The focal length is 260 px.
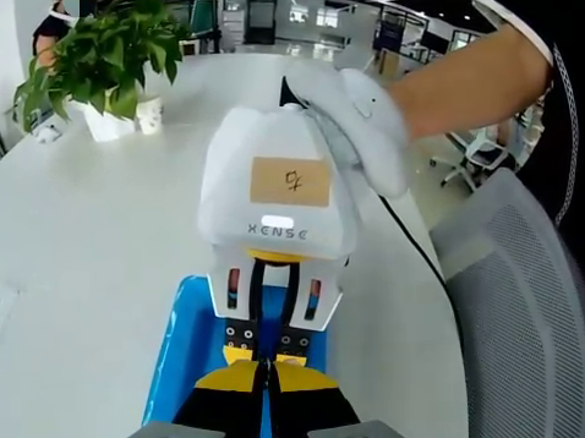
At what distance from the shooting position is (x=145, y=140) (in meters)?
0.460

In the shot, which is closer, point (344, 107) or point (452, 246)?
point (344, 107)

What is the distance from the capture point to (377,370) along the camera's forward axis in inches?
8.23

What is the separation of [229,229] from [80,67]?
19.27 inches

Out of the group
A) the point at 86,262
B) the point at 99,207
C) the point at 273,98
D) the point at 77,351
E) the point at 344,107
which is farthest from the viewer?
the point at 273,98

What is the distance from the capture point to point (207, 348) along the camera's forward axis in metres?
0.202

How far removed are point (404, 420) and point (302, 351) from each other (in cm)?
14.3

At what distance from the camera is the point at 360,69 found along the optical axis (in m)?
0.935

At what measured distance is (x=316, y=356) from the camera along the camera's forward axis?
17.8 cm

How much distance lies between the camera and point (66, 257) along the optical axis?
0.241m

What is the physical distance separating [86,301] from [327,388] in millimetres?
276

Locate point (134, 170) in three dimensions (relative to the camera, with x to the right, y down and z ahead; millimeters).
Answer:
(-269, -91, 382)

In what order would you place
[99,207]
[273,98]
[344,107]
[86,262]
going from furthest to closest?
[273,98], [99,207], [86,262], [344,107]

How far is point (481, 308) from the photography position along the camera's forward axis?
0.263m

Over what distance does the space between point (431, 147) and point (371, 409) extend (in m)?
2.892

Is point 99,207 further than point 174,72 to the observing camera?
No

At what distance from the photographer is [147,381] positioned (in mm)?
169

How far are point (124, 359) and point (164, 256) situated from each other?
0.418 ft

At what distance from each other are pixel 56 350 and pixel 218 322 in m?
0.190

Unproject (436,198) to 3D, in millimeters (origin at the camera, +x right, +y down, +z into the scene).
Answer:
(1109, -179, 1775)

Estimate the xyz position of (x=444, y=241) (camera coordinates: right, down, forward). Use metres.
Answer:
(0.235, 0.028, 0.347)

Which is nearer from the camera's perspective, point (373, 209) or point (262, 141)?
point (262, 141)

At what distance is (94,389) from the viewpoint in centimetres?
14.6
